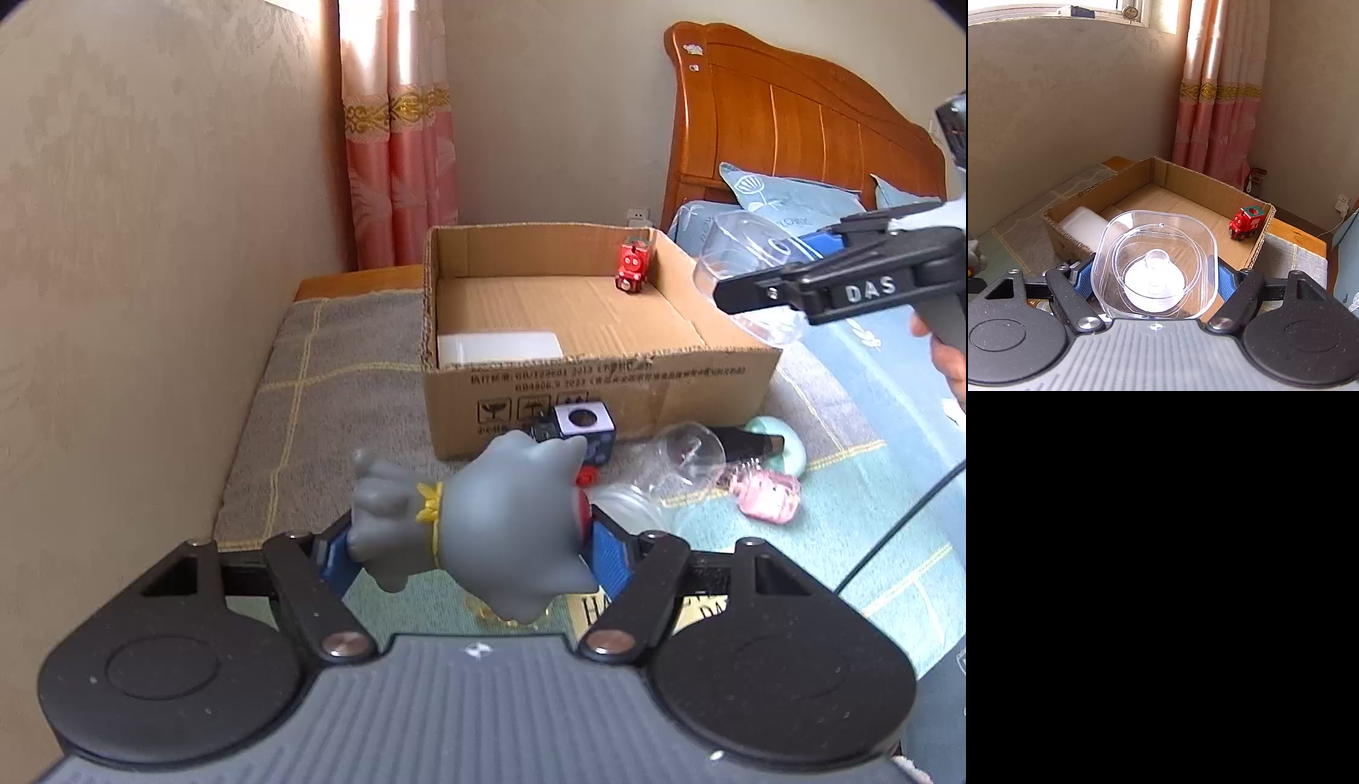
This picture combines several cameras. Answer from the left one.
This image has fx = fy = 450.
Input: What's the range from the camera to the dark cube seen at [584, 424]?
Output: 26.2 cm.
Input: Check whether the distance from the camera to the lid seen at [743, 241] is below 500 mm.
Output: yes
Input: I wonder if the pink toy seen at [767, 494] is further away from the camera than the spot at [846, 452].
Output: no
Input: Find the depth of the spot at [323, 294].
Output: 48.6 cm or so.
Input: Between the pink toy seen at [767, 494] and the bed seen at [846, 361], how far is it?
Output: About 65.5 cm, straight-line.
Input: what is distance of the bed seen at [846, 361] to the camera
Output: The camera is 63.6 cm from the bed seen at [846, 361].
